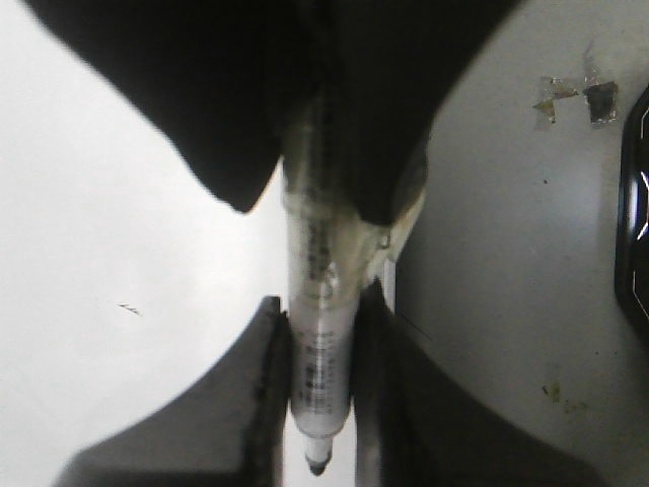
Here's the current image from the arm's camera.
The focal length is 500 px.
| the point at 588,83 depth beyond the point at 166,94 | 81.2cm |
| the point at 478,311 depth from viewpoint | 95.7cm |
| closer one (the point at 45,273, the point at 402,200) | the point at 402,200 |
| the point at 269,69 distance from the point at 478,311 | 95.6cm |
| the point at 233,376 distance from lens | 8.6cm |
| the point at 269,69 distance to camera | 7.1cm |
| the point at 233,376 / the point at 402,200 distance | 4.6cm |
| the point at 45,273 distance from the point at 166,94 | 23.1cm |
